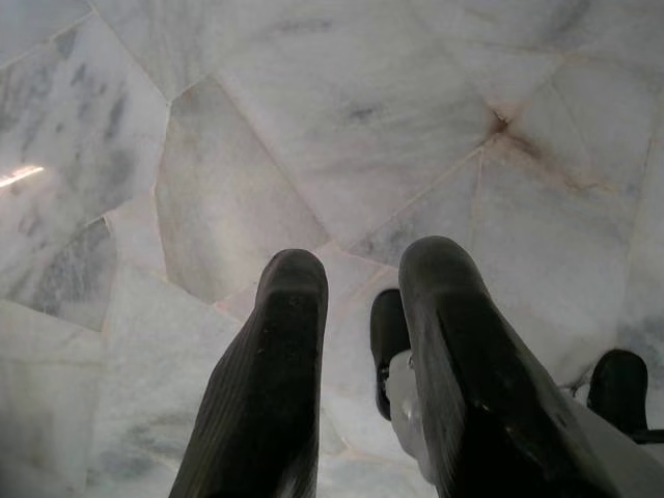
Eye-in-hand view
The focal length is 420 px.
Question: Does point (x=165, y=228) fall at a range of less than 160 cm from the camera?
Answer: Yes

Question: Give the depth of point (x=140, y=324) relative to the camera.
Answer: 69 cm

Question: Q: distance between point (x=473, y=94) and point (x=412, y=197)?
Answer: 19 cm

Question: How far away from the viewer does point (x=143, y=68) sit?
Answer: 70 cm

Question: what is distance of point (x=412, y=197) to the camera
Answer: 66 cm

